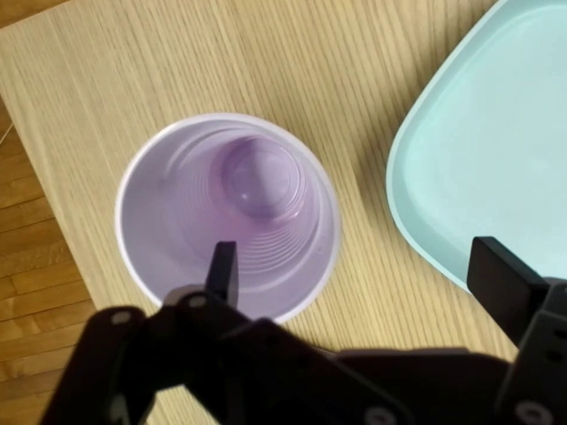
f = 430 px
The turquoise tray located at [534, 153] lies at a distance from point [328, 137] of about 129 millimetres.
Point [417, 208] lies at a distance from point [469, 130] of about 58 millimetres.
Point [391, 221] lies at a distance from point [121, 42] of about 213 millimetres.
